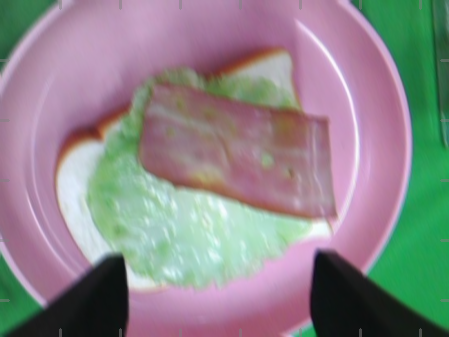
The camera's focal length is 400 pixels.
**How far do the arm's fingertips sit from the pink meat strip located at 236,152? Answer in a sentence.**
The pink meat strip located at 236,152 is located 6.8 cm from the end effector's fingertips.

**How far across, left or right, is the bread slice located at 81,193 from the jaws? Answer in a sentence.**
Centering the tool tip on the bread slice located at 81,193 calls for a sideways translation of 6.5 cm left.

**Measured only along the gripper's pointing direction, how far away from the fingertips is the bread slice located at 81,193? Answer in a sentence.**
In the gripper's forward direction, the gap from the tips to the bread slice located at 81,193 measures 7.9 cm.

